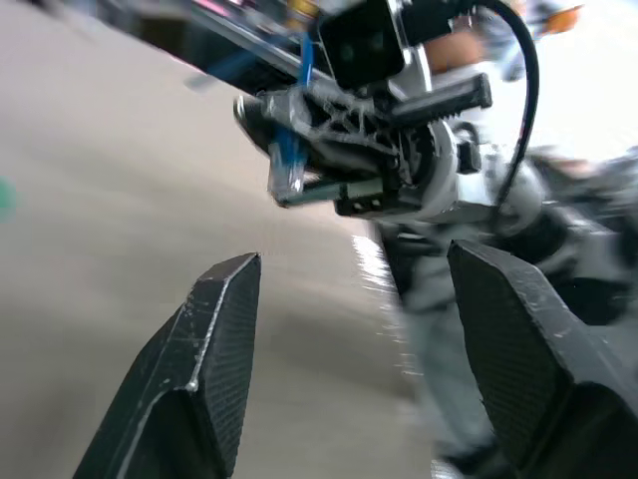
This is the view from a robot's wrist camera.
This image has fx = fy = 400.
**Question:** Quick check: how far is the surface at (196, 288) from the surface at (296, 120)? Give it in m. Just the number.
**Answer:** 0.109

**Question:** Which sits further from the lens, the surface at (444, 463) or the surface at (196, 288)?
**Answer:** surface at (444, 463)

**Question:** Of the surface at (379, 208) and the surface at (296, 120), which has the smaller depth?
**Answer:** surface at (296, 120)

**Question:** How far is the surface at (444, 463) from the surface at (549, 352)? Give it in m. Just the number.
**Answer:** 0.190

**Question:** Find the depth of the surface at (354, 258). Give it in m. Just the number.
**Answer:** 0.349

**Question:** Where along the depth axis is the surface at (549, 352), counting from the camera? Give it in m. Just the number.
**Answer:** 0.060

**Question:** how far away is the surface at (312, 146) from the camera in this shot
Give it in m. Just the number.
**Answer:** 0.175

